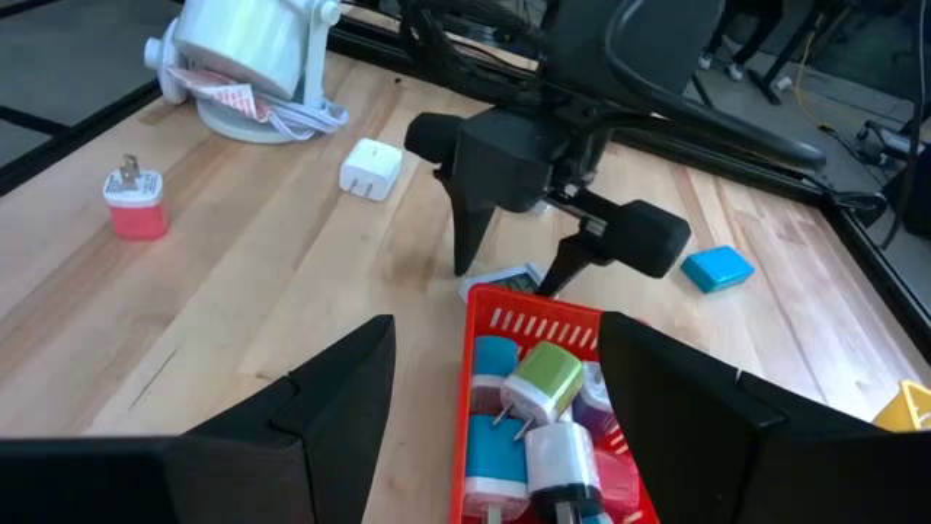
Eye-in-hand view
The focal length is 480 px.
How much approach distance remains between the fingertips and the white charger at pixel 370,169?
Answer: Looks like 0.278m.
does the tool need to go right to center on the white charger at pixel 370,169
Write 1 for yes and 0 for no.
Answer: 0
